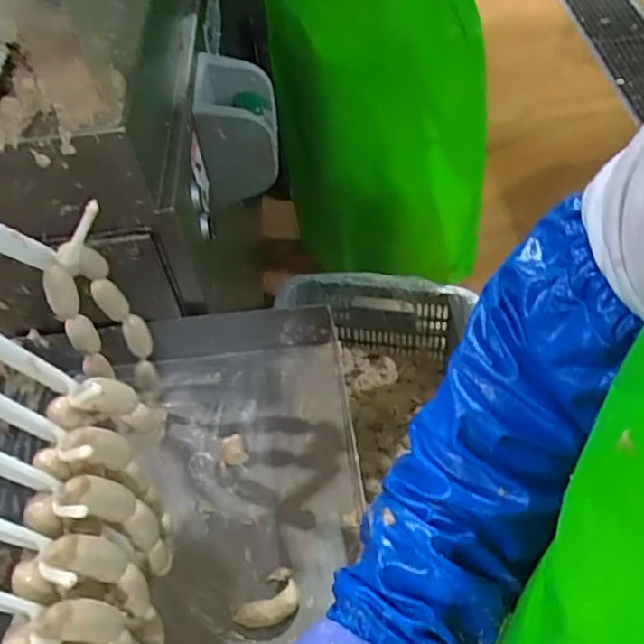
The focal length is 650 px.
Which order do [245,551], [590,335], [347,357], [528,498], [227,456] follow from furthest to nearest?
1. [347,357]
2. [227,456]
3. [245,551]
4. [528,498]
5. [590,335]

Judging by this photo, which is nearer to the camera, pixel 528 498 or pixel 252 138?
pixel 528 498

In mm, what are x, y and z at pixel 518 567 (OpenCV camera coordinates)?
(116, 145, 381)

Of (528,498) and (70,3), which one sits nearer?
(528,498)

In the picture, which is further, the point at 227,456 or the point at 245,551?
the point at 227,456

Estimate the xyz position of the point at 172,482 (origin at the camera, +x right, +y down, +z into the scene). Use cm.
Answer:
(-17.0, 18.4, 74.0)

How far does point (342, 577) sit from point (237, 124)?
617 millimetres

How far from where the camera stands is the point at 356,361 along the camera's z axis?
1179 millimetres

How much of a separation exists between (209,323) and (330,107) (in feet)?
2.006

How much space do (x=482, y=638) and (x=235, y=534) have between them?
377mm

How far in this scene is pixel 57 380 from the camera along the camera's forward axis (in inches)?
17.79

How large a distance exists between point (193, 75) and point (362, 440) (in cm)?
62.2

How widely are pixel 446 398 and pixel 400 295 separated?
28.78 inches

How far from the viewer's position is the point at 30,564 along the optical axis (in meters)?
0.379

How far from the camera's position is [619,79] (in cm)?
233.5

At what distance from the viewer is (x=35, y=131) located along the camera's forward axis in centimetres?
62.1

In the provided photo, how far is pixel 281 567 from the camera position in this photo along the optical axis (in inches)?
26.31

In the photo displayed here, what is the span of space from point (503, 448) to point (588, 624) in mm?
123

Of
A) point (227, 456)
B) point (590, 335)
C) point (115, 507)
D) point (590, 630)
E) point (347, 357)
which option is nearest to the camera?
point (590, 630)

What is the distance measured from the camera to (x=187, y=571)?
2.239 feet

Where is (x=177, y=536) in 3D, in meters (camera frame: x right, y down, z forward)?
(-0.159, 0.235, 0.710)

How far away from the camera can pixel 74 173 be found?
0.643m

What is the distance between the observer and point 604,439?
0.880 feet
